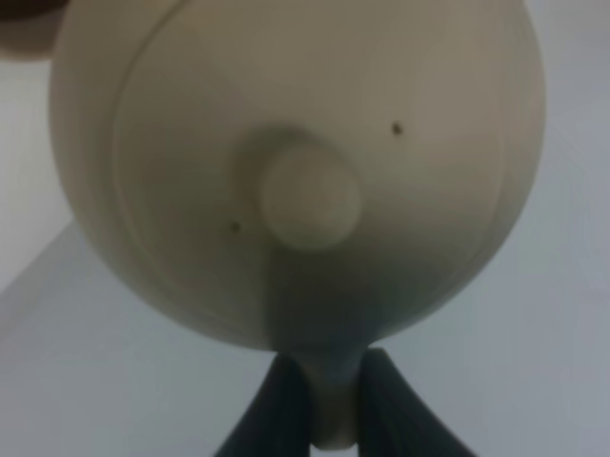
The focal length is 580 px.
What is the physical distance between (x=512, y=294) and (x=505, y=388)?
0.257 ft

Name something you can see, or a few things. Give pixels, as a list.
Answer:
- brown teapot (294, 162)

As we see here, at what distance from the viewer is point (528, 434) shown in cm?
46.2

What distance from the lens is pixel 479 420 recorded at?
46.0 cm

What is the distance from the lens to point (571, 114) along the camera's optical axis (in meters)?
0.387

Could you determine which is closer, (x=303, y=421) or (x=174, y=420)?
(x=303, y=421)

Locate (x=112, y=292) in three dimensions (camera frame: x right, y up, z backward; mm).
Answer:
(-138, -45, -414)

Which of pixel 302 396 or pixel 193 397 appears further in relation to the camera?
pixel 193 397

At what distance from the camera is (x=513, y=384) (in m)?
0.449

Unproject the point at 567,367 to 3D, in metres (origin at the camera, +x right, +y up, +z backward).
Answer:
(0.196, -0.104, -0.442)

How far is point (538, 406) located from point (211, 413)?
25.1 centimetres

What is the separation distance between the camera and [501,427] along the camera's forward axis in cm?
46.1

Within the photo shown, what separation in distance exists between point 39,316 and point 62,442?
91 millimetres

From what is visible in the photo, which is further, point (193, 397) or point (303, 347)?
point (193, 397)

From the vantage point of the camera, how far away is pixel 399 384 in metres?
0.098

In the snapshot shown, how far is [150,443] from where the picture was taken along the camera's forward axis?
41.6 centimetres

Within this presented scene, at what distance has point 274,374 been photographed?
0.104 metres
